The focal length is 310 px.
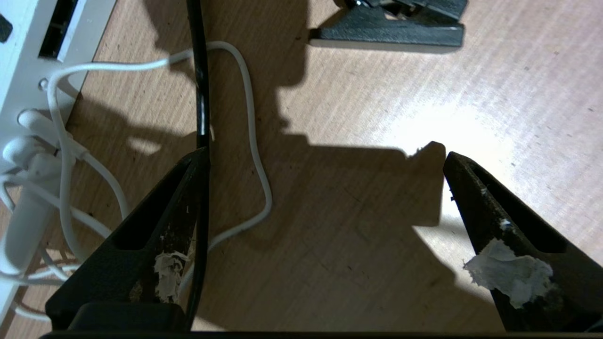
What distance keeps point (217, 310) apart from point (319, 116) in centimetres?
12.7

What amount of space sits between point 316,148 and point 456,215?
0.08 meters

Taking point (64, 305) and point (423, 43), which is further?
point (423, 43)

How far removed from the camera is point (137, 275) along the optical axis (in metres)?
0.07

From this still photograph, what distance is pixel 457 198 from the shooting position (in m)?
0.11

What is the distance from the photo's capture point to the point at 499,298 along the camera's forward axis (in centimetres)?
8.3

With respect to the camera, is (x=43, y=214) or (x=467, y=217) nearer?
(x=467, y=217)

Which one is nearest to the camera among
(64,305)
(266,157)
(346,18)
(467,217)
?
(64,305)

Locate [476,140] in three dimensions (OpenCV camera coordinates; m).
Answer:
(0.082, -0.016, 0.140)

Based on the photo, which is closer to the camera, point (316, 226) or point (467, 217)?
point (467, 217)

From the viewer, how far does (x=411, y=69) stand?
0.14m

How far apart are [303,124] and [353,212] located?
0.05m

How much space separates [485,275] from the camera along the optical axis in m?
0.09

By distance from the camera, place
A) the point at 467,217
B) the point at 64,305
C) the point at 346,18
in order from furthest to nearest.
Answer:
the point at 346,18 > the point at 467,217 > the point at 64,305

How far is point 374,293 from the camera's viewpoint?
0.16 m

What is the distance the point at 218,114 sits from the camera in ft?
0.49

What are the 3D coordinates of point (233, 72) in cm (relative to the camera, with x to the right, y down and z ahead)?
(-3.2, -4.8, 14.6)

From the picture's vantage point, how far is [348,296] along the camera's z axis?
166mm

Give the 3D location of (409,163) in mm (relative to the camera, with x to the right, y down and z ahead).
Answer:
(52, -5, 146)

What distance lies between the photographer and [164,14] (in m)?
0.14

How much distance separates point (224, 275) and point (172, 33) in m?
0.13

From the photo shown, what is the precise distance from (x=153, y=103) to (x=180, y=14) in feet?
0.15

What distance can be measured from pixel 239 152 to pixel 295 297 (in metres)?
0.09
